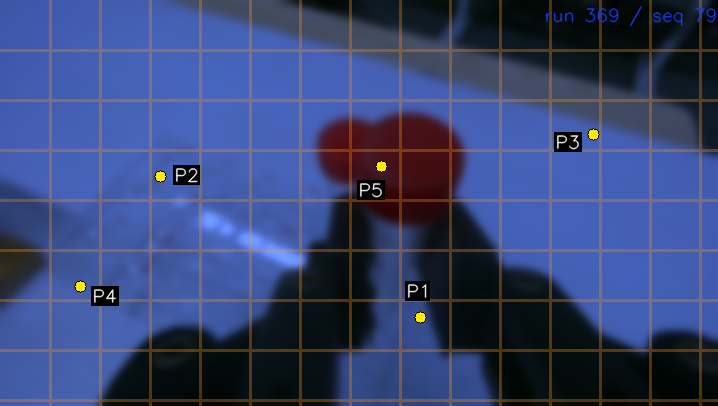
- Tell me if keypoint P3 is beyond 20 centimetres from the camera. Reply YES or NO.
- YES
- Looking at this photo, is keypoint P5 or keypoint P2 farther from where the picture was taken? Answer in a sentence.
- That would be keypoint P2.
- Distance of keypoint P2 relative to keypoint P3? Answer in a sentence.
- It's about 32.7 centimetres.
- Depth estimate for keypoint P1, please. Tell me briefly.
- Around 20.9 centimetres.
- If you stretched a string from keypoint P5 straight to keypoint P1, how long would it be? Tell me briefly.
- Close to 15.9 centimetres.
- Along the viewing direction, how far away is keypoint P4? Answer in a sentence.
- The depth is 21.8 centimetres.
